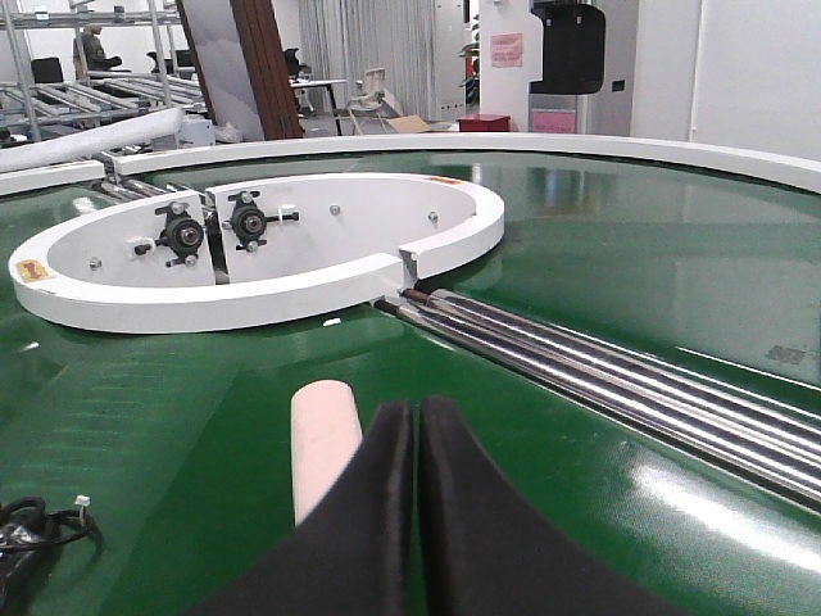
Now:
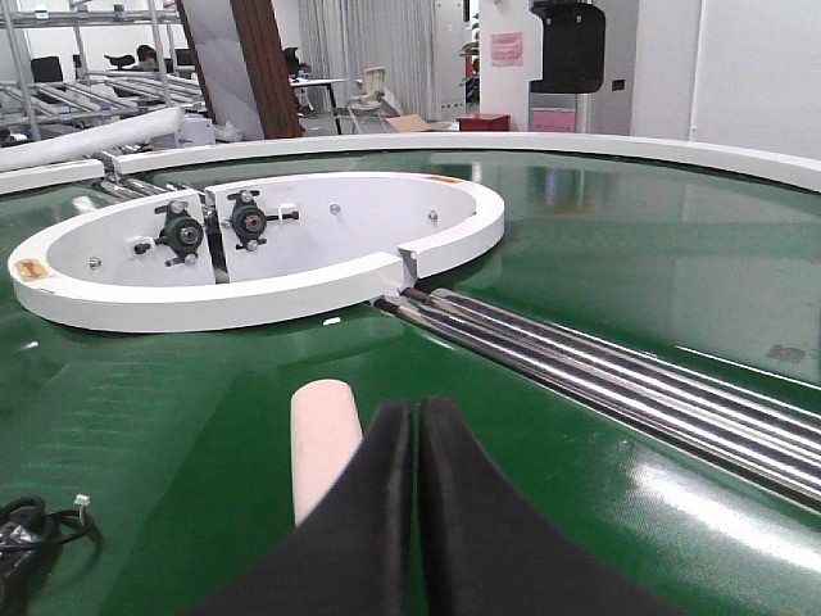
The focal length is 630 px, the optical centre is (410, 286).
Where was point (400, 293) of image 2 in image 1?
[400, 294]
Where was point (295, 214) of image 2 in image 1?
[295, 215]
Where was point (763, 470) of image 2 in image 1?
[762, 470]
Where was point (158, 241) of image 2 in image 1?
[158, 242]
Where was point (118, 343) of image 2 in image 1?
[119, 344]
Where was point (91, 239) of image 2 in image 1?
[92, 240]
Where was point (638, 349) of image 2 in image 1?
[637, 350]
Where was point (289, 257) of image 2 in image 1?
[289, 258]
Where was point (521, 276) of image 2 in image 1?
[521, 277]
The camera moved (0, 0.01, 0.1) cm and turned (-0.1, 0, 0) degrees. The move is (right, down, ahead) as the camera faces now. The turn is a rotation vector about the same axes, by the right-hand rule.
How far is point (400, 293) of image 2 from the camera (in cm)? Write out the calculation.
In image 1: (400, 294)
Lens distortion: small
With the camera's turn undone = (400, 294) rotated by (0.1, 0, 0) degrees = (400, 293)
Parallax in x = 400 - 400 = 0 px, too small to triangulate
Estimated depth ≈ 69.0 cm
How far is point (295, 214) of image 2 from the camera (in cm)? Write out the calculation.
In image 1: (295, 215)
Lens distortion: small
With the camera's turn undone = (295, 215) rotated by (0.1, 0, 0) degrees = (295, 214)
Parallax in x = 295 - 295 = 0 px, too small to triangulate
Estimated depth ≈ 114.5 cm
